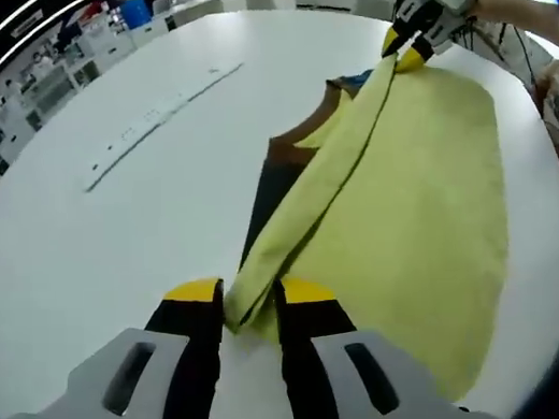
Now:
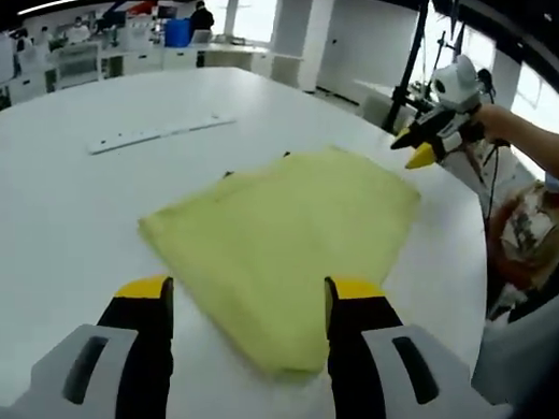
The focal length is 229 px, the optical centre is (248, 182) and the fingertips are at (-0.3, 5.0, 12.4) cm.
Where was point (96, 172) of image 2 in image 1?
[97, 204]
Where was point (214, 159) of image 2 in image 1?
[231, 122]
